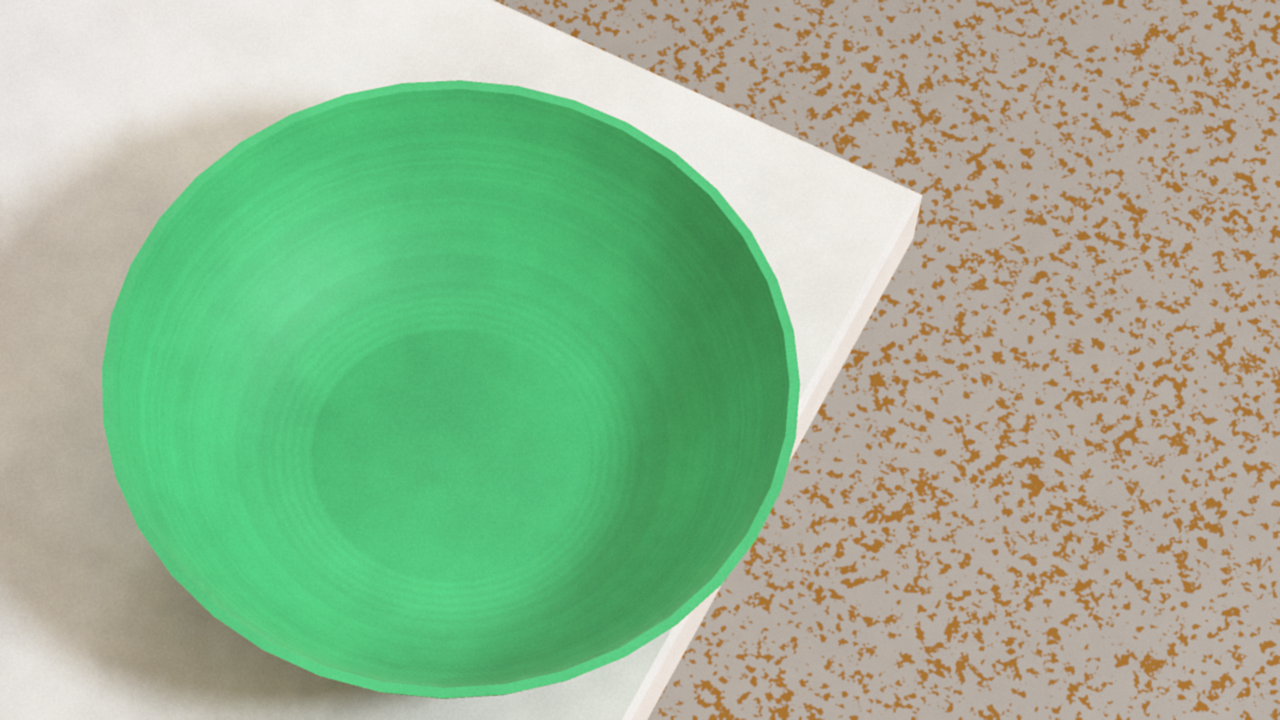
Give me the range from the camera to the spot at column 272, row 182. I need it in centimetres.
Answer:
114.7
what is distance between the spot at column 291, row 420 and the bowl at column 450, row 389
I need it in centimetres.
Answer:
4.7
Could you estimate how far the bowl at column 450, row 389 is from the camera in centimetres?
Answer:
115.6
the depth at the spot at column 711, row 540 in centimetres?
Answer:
110.7
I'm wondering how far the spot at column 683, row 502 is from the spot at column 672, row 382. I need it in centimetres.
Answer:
4.0
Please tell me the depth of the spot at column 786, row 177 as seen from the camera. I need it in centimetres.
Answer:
119.9
